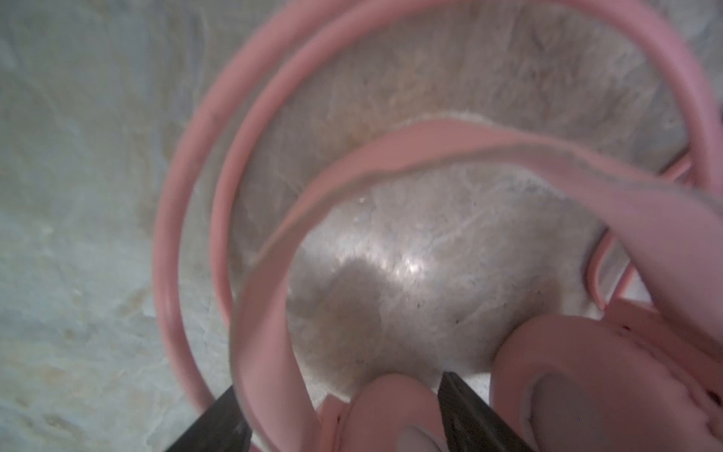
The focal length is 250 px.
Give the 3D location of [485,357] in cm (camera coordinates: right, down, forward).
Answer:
(8.4, 6.8, 15.6)

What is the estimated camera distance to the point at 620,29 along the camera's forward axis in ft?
0.247

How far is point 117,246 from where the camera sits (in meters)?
0.097

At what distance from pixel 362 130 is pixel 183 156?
5.9 cm

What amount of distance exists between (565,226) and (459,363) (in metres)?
0.093

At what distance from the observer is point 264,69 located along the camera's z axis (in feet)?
0.238

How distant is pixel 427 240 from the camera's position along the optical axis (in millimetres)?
108

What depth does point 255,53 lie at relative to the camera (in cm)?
7.1

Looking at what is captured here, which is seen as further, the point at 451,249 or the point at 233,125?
the point at 451,249

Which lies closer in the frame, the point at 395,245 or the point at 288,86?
the point at 288,86

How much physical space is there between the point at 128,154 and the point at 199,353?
95 millimetres

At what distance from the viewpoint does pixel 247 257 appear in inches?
4.10

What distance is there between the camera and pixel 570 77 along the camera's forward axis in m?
0.081

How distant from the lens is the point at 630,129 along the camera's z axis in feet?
0.297

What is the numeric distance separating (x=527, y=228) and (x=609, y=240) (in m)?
0.043

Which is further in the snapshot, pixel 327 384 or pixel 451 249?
pixel 327 384

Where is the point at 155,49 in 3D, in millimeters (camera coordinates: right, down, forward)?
(-52, -48, 68)
